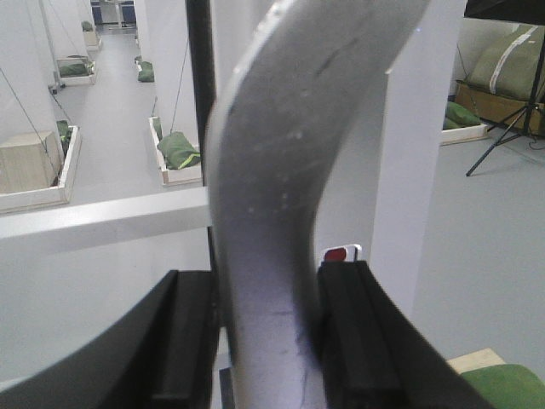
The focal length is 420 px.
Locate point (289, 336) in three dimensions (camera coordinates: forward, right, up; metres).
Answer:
(0.095, 0.006, -0.034)

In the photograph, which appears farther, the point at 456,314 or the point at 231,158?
the point at 456,314

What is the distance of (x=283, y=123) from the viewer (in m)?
0.075

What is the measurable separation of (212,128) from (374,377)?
0.166ft

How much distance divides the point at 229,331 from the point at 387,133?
0.606ft

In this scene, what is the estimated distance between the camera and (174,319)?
8.9 cm

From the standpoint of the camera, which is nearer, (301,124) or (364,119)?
(301,124)

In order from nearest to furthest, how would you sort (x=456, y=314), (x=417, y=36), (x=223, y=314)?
(x=223, y=314) < (x=417, y=36) < (x=456, y=314)

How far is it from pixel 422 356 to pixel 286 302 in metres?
0.030

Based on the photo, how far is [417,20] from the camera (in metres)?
0.083

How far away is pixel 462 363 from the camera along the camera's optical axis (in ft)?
4.148

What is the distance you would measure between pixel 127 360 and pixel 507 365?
141.4 cm

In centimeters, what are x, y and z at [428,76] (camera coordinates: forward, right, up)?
(24.5, 9.6, 6.3)

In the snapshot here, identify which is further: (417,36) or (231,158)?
(417,36)

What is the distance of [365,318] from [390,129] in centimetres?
18.6

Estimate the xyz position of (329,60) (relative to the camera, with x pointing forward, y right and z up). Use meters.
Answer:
(0.074, 0.012, 0.022)

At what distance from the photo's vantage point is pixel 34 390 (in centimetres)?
6.2

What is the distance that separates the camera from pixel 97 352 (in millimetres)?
73

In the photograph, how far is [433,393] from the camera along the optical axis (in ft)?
0.212

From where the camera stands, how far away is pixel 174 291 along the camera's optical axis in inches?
3.79

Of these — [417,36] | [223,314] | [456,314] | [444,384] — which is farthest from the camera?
[456,314]

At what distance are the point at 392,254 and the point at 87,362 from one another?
0.795 ft

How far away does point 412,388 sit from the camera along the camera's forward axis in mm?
66
